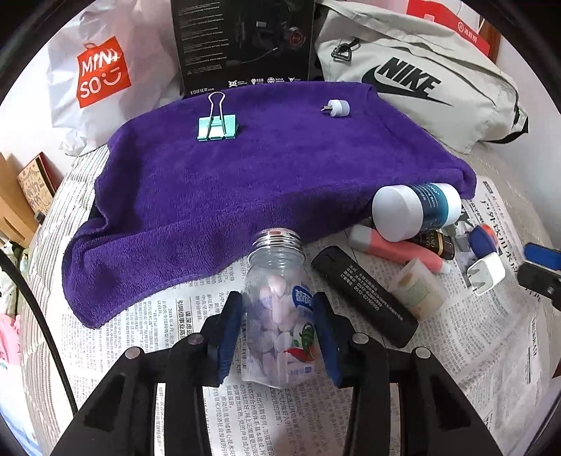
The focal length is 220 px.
**Question:** Please identify which of the teal binder clip at (217, 128) and the small white roll at (417, 288) is nearest the camera. Answer in a sentence.
**Answer:** It looks like the small white roll is nearer.

**Question:** how far between the small white roll at (417, 288) and the small white plug at (338, 108)
A rough figure will do. Tell me briefly.
**Answer:** About 22 cm.

**Question:** From the camera's point of view, is the newspaper at (157, 323) or the small white plug at (338, 108) farther away? Tell me briefly.
**Answer:** the small white plug

**Question:** What's the distance to the black bar at (364, 295) from the camera position? A rough figure will do. Tell me briefly.
**Answer:** 12 cm, roughly.

**Question:** State how much farther from the camera the point at (204, 210) is than the blue-and-white bottle at (417, 210). A rough figure will do. Tell me briefly.
**Answer:** Roughly 5 cm.

**Question:** What is the depth value of the point at (272, 402)? A rough figure will do. Tell me briefly.
**Answer:** Roughly 9 cm from the viewpoint.

